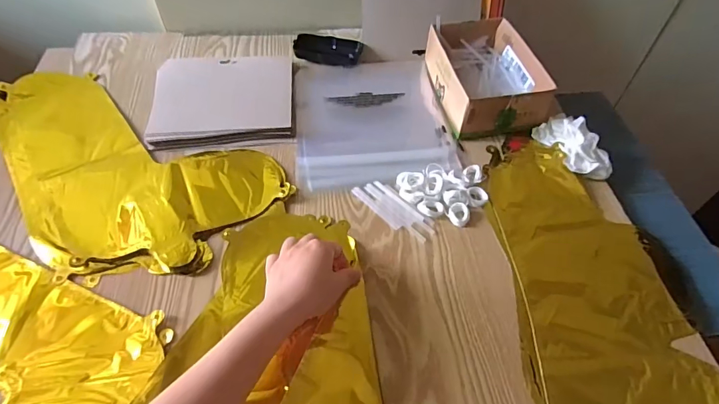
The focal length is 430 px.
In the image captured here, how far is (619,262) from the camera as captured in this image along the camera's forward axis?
0.47 m

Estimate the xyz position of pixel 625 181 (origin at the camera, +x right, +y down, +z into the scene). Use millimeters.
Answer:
(359, -28, 575)

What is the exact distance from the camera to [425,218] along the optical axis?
0.51 m

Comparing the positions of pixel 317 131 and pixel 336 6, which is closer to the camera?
pixel 317 131

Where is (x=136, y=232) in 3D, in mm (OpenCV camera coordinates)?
(-255, 35, 488)

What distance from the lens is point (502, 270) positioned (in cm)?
47.3

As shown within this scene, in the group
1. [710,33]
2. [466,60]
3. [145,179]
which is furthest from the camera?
[710,33]

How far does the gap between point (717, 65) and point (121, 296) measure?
5.444 ft

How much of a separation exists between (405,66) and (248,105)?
267 millimetres

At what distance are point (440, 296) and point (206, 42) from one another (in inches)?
23.73

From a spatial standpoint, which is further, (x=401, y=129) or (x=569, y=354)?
(x=401, y=129)

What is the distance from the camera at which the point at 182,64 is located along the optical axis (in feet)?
2.23

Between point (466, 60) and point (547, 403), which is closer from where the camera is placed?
point (547, 403)

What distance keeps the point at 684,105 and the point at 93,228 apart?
166.6cm

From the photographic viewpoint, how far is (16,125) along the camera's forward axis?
59.8 centimetres

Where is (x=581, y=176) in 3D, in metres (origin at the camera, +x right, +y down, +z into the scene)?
(0.291, -0.034, 0.559)

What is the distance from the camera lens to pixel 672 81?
1.42 metres

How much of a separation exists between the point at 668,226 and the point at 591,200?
0.10 meters

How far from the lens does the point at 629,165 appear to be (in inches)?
22.75

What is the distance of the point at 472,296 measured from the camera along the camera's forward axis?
17.92 inches

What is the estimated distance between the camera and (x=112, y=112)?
623mm

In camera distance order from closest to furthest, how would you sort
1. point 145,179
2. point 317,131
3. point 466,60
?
point 145,179 → point 317,131 → point 466,60

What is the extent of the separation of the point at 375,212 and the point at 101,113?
433 millimetres
